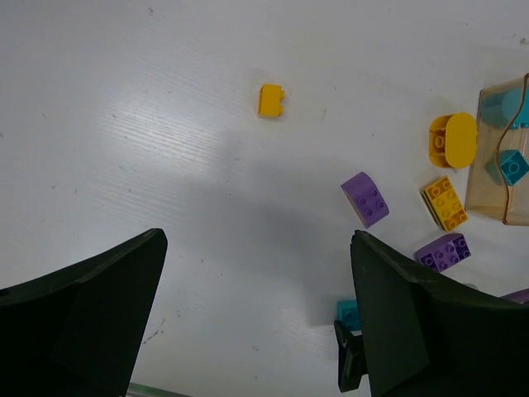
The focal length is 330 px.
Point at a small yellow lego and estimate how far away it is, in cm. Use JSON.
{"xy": [270, 100], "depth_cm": 33.5}
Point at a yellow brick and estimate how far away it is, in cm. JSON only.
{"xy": [445, 203], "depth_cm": 38.6}
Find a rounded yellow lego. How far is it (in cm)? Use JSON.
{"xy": [453, 139], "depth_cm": 36.5}
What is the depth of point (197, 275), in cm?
38.0
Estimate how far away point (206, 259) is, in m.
0.38
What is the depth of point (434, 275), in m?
0.09
